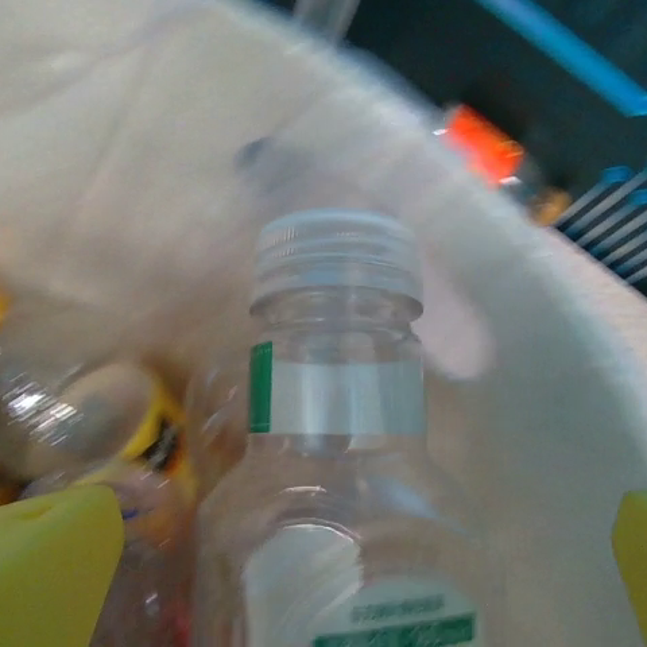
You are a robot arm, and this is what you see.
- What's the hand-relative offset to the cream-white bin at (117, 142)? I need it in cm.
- left: 6.9 centimetres, then up: 5.2 centimetres, then forward: 8.3 centimetres
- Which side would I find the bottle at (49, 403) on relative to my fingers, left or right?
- left
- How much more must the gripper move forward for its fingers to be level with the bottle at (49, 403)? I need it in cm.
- ~10.0 centimetres
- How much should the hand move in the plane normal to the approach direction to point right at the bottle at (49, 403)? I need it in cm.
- left: 12.6 centimetres, then down: 5.0 centimetres
